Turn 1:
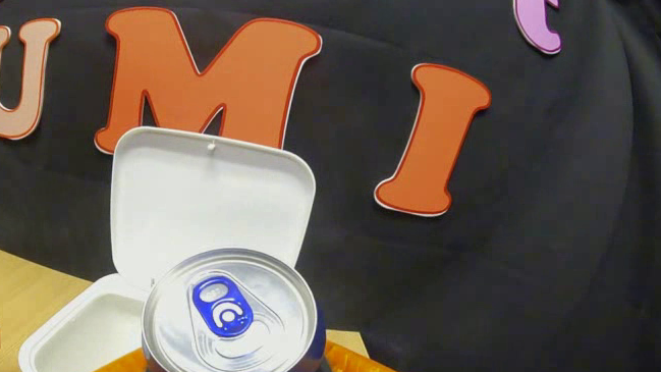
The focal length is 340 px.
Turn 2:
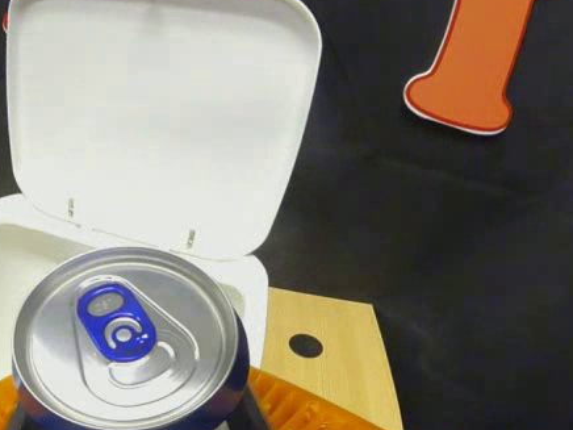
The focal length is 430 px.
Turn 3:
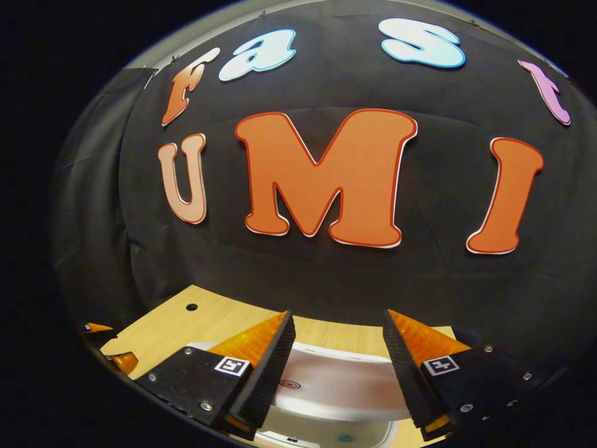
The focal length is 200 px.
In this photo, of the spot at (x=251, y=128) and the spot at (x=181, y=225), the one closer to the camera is the spot at (x=251, y=128).
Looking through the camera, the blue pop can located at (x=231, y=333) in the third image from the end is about 9.4cm away.
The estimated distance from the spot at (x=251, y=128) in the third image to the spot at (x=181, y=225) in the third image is 47.7cm.
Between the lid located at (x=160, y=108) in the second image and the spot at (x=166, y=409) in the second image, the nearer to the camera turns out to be the spot at (x=166, y=409) in the second image.
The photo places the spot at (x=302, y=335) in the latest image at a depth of 52.9cm.
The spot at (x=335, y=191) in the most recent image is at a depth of 35.3cm.
